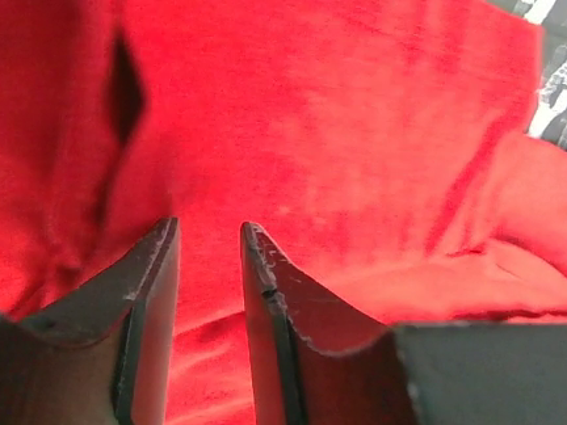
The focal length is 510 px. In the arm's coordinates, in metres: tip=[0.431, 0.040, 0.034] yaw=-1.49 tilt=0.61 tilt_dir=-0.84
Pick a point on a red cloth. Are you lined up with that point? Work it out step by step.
Red cloth: pixel (319, 84)
Where the gripper would land, going straight down: (196, 219)
Error right in the image ~ 0.047 m
Error up in the image ~ 0.033 m
Image right, in the arm's axes = (cos(yaw), sin(yaw)) = (cos(-1.49), sin(-1.49)) = (0.081, -0.997)
Image up, in the arm's axes = (-sin(yaw), cos(yaw)) = (0.997, 0.081)
Move = error right * image right + error up * image up = 0.047 * (0.081, -0.997) + 0.033 * (0.997, 0.081) = (0.037, -0.044) m
Target = tip + move = (0.431, 0.040) + (0.037, -0.044) = (0.468, -0.004) m
Length of the move = sqrt(0.037**2 + (-0.044)**2) = 0.057 m
Lined up (within 0.02 m)? 0.057 >= 0.02, so no
